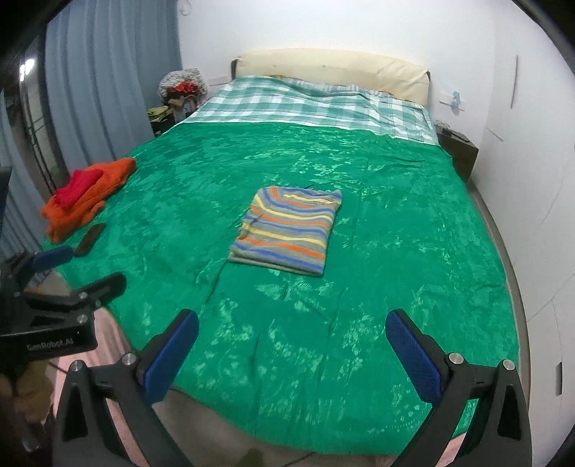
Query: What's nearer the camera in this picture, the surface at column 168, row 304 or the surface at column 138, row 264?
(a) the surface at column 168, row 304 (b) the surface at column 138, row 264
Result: a
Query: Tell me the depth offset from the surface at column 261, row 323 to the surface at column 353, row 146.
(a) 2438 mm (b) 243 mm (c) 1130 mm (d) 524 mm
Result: d
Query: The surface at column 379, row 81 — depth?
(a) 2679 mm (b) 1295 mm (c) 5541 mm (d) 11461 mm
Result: b
